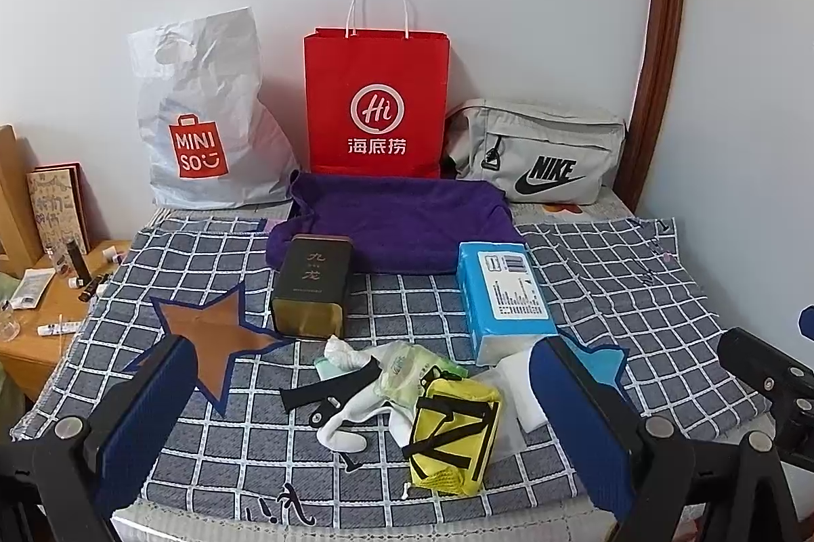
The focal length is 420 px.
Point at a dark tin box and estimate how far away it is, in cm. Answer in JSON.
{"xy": [311, 287], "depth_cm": 44.3}
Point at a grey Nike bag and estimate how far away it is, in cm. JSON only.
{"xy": [540, 152], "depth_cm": 68.4}
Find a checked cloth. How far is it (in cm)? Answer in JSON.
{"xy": [628, 294], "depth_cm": 51.7}
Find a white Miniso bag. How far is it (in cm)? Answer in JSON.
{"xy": [202, 118], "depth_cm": 56.0}
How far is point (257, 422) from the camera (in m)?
0.364
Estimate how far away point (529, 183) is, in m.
0.705
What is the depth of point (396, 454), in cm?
34.4
